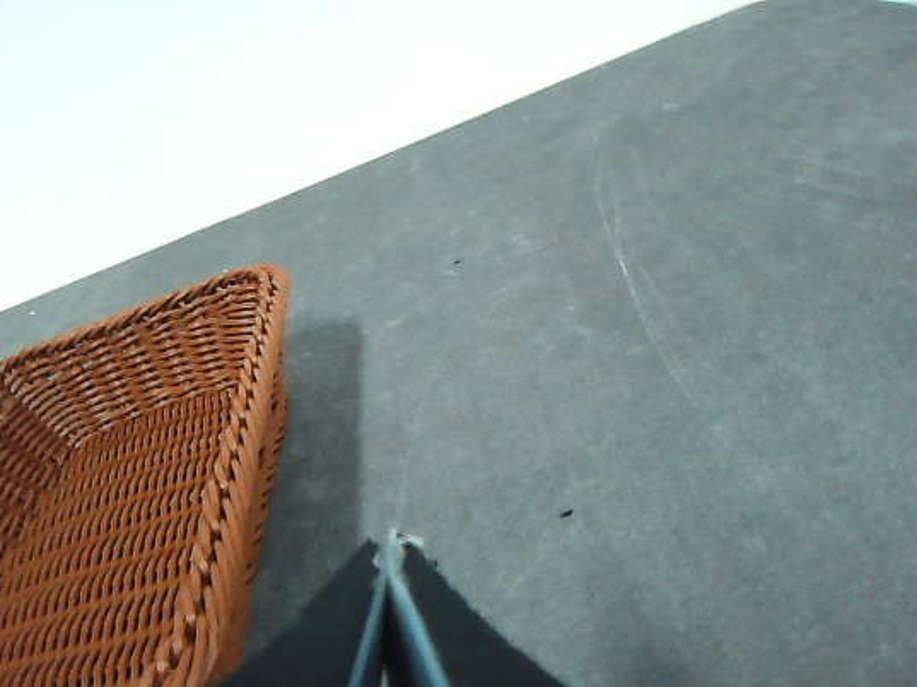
In order to align with the basket at (62, 547), should the arm translate left or right? Reply in plain English.
Left, that's it.
Give me the depth of the basket at (62, 547). A rough figure will do. Reply in plain English.
The camera is 36 cm from the basket at (62, 547).
